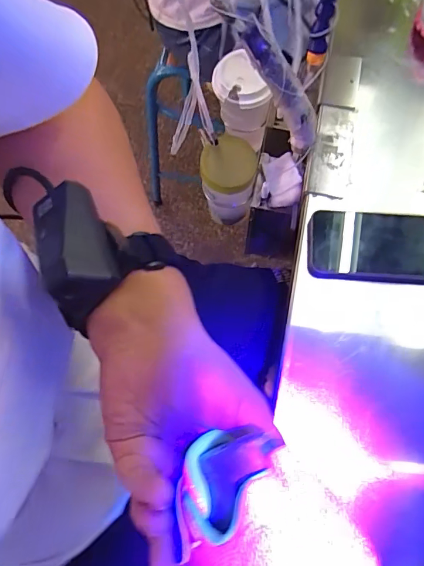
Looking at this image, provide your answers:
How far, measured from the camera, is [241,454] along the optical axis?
179 millimetres

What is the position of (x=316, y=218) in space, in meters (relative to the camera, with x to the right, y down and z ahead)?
(0.123, -0.074, 0.462)

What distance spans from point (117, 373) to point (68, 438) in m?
0.160

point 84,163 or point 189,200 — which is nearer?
point 84,163

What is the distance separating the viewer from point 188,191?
135.5 cm

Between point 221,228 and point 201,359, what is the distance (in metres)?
1.141

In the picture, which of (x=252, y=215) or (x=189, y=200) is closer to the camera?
(x=252, y=215)

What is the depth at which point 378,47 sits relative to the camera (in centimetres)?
58.3

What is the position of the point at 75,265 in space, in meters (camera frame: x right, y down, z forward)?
(-0.063, -0.008, 0.195)

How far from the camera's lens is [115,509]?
16.75 inches

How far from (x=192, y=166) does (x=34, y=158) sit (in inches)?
46.80

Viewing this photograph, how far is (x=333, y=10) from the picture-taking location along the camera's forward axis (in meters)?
0.507

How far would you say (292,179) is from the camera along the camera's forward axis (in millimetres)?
523

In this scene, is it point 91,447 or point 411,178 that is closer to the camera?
point 91,447

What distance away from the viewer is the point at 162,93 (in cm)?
155.2

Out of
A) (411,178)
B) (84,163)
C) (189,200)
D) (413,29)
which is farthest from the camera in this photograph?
(189,200)

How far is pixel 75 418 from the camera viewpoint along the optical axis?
14.19 inches

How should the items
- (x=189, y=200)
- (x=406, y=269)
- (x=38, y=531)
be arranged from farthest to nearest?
(x=189, y=200) → (x=406, y=269) → (x=38, y=531)

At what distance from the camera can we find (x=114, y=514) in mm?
428

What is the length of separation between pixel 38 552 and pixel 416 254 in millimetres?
468

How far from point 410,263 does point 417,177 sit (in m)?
0.126

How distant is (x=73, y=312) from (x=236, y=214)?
0.414 m

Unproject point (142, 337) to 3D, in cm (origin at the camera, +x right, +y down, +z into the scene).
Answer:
(-3.8, 3.2, 23.4)
